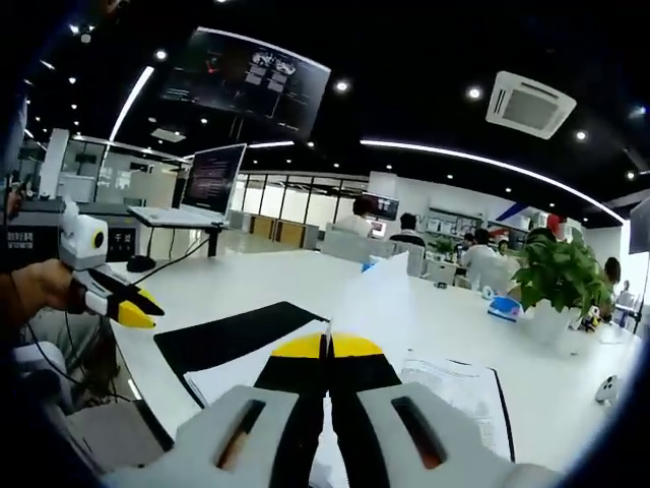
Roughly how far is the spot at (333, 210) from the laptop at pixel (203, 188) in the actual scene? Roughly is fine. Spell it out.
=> Four thousand three hundred eighty millimetres.
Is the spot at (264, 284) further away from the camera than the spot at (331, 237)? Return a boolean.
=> False
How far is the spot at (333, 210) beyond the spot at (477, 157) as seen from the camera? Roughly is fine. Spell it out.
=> Two thousand fifty-five millimetres.
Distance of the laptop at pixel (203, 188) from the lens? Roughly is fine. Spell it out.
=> Six hundred forty-three millimetres.
